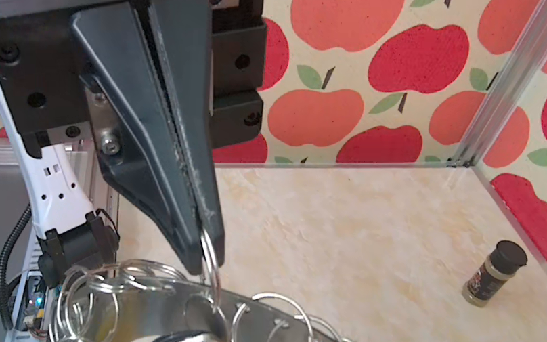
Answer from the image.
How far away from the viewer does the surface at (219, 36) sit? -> Around 17.7 cm.
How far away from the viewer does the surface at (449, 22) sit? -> Around 82.9 cm.
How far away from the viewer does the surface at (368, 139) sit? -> Around 96.4 cm.
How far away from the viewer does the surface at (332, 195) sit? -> Around 85.2 cm.
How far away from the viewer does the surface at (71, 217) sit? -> Around 49.4 cm.
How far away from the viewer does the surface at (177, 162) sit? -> Around 12.2 cm.
